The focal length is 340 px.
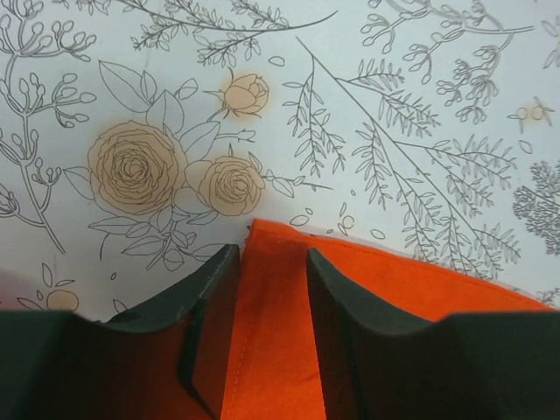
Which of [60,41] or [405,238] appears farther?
[405,238]

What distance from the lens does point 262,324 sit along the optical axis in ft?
0.527

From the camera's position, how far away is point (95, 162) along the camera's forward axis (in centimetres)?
14.1

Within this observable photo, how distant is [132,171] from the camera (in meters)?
0.144

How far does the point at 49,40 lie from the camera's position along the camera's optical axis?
13.3 centimetres

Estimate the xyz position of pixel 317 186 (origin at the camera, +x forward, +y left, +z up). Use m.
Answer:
(0.157, -0.020, 0.012)

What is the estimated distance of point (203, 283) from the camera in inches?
3.88

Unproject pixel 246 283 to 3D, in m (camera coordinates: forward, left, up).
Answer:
(0.157, 0.012, -0.032)

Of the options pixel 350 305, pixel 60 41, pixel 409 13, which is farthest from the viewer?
pixel 409 13

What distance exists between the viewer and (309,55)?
0.150 m

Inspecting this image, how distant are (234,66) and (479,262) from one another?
154 millimetres

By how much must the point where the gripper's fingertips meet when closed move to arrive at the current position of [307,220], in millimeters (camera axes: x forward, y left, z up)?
(9, -17, 14)

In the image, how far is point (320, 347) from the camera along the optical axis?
10.4 centimetres

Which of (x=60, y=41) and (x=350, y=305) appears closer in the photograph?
(x=350, y=305)

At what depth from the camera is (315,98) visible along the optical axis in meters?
0.152

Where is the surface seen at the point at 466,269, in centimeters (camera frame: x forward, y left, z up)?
(17.5, -10.0, -2.9)

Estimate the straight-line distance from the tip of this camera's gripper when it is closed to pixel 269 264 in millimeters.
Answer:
9

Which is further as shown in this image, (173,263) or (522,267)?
(522,267)

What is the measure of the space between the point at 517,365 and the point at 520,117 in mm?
183

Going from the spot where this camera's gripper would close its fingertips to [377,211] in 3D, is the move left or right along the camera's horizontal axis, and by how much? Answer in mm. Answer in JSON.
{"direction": "right", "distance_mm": 51}

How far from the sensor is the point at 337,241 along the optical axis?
0.529 ft

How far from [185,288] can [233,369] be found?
0.084m

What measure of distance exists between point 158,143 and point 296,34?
2.98 inches

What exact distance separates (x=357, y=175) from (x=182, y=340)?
0.386 feet

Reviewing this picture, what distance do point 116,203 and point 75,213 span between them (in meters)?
0.017

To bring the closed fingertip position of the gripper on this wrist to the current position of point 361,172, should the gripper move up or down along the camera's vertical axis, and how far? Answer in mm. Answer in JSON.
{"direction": "up", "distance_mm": 37}

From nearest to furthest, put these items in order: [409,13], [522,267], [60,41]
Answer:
[60,41]
[409,13]
[522,267]
